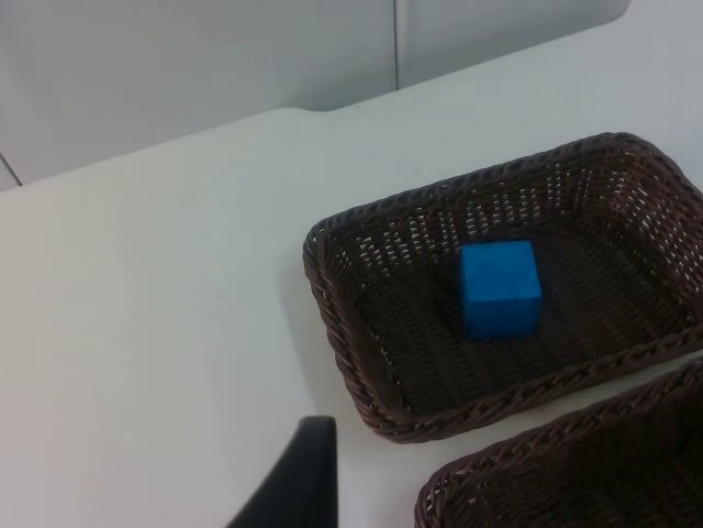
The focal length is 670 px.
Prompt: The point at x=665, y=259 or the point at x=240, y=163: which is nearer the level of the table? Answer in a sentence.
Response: It's the point at x=240, y=163.

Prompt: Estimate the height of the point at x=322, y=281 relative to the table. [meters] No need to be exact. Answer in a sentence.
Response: It's 0.07 meters up.

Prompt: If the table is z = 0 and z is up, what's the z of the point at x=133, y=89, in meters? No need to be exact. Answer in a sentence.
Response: Its height is 0.07 meters.

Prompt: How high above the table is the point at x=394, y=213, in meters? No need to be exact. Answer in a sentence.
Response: Its height is 0.07 meters.

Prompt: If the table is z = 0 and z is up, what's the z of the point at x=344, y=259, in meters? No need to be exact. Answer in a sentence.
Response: Its height is 0.04 meters.

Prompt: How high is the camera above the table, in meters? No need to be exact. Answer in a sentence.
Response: It's 0.45 meters up.

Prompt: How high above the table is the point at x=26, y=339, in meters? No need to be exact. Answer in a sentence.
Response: It's 0.00 meters up.

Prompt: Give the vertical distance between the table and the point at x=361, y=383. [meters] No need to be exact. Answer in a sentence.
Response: Its height is 0.07 meters.

